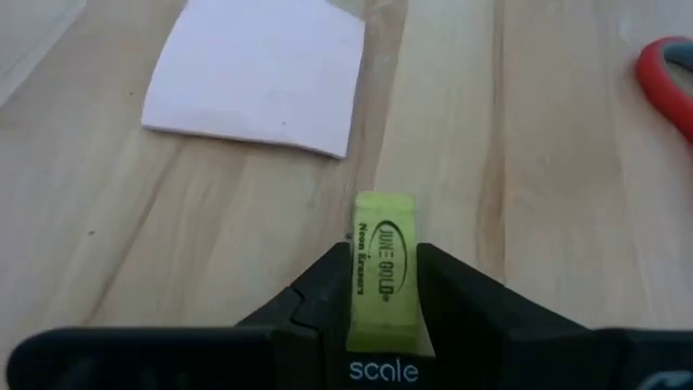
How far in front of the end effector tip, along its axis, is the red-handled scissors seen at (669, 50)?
7 centimeters
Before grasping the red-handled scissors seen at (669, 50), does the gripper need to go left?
no
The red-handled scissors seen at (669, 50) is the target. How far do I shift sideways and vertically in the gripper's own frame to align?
right 13 centimeters and up 6 centimeters
